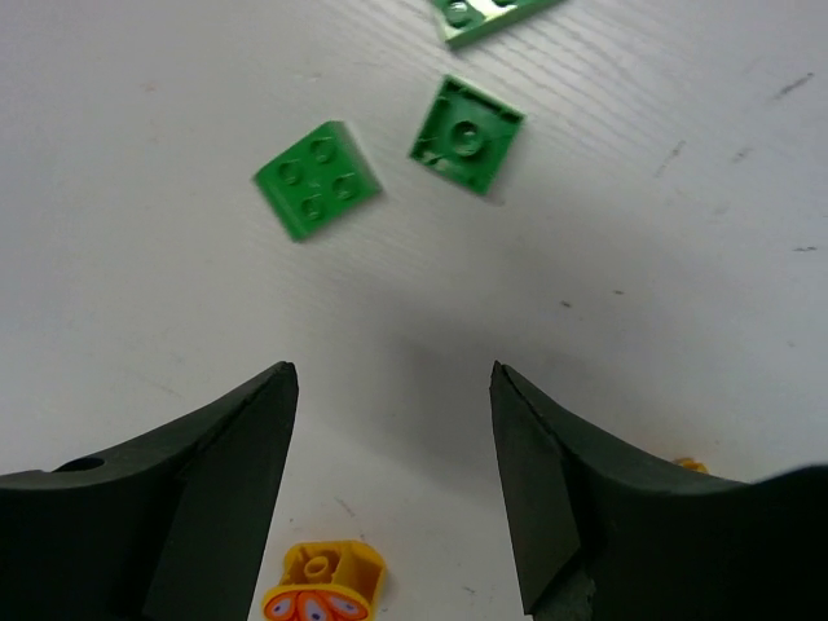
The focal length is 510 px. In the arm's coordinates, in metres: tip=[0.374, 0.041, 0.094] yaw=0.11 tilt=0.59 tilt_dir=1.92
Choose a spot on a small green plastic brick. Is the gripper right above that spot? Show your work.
Small green plastic brick: pixel (320, 177)
Where the gripper would land: (430, 297)
Offset right in the picture ≈ -0.041 m
Offset up in the picture ≈ 0.053 m
Picture right, in the arm's axes = (cos(yaw), sin(yaw)) = (cos(0.11), sin(0.11)) = (0.994, 0.110)
Picture up, in the arm's axes = (-sin(yaw), cos(yaw)) = (-0.110, 0.994)
Move = offset right × picture right + offset up × picture up = -0.041 × (0.994, 0.110) + 0.053 × (-0.110, 0.994) = (-0.047, 0.048) m
Goal = tip + move = (0.374, 0.041) + (-0.047, 0.048) = (0.327, 0.089) m
Distance to move = √((-0.047)² + 0.048²) = 0.067 m
Lined up (within 0.02 m)? 0.067 ≥ 0.02, so no
